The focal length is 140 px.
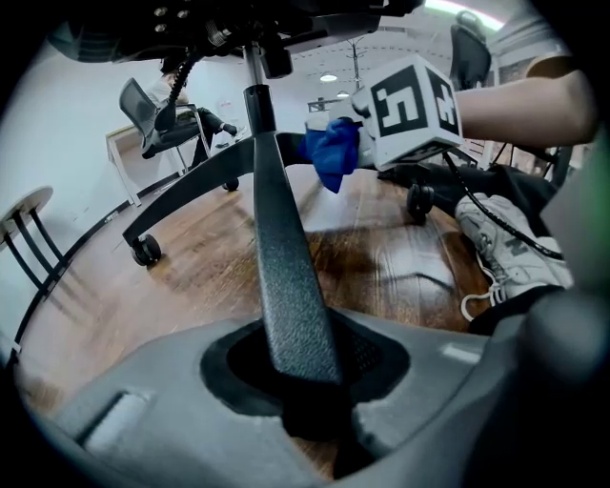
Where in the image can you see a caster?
[145, 251]

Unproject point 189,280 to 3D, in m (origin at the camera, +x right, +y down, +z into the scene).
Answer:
(-0.193, 0.067, 0.196)

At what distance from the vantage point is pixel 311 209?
327 millimetres

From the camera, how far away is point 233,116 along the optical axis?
6.958 feet

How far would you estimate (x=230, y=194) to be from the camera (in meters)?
0.481

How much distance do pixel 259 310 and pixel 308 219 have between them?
195mm

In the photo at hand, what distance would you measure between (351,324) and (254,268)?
0.166 m

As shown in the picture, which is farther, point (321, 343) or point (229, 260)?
point (229, 260)

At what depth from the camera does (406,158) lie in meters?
0.110

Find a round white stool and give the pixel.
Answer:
[23, 214]

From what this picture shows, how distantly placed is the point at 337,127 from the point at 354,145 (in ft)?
0.100

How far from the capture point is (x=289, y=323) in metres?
0.069

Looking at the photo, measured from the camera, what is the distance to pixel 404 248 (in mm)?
203

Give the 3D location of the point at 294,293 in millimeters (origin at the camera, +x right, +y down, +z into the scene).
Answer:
(-6, 29, 77)

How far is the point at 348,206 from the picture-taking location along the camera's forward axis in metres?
0.322

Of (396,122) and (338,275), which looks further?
(338,275)

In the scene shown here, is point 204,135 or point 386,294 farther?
point 204,135

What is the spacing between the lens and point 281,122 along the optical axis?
277.2 centimetres

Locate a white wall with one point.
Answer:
(76, 143)

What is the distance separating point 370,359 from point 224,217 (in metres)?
0.399
